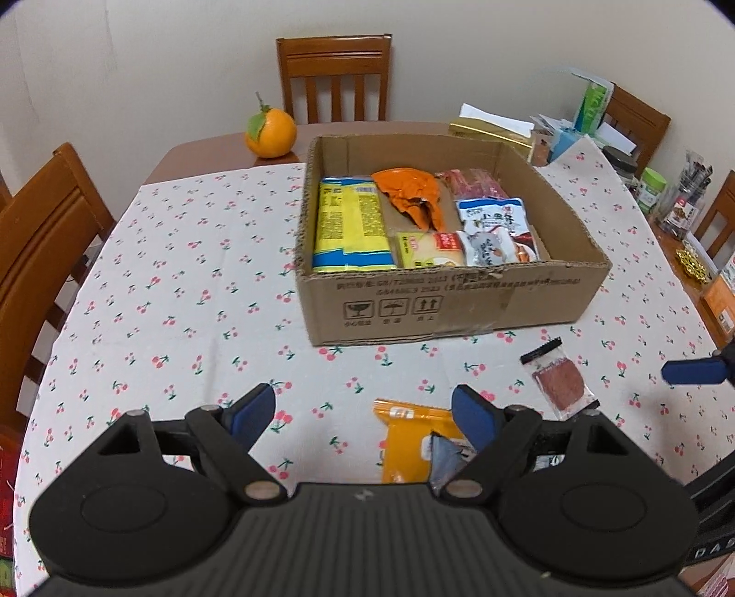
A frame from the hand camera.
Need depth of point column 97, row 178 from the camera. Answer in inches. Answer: 44.4 inches.
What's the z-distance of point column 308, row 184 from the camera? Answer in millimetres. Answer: 290 millimetres.
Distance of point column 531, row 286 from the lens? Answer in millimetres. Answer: 234 millimetres.
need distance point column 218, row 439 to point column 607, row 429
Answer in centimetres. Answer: 10.7 centimetres.
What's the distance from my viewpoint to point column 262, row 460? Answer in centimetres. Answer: 20.9 centimetres.
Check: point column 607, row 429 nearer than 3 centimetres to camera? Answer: No.
